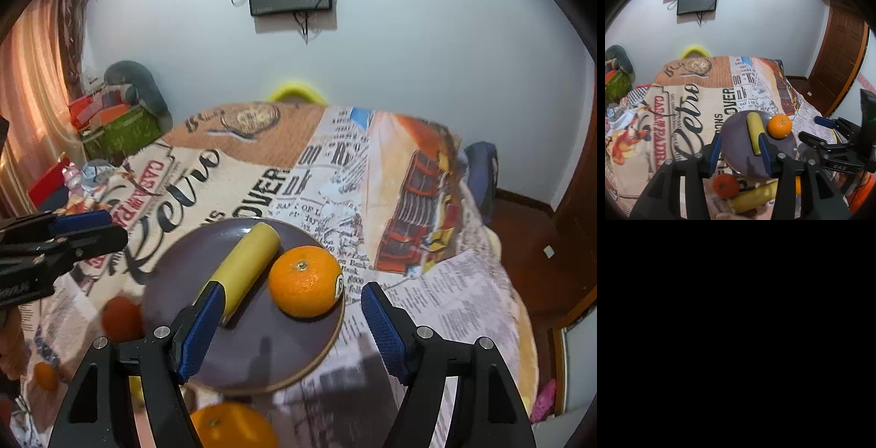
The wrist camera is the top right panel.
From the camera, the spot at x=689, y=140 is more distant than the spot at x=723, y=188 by 8.4 cm.
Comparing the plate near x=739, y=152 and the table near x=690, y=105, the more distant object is the table.
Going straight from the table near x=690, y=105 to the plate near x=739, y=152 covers 19.2 cm.
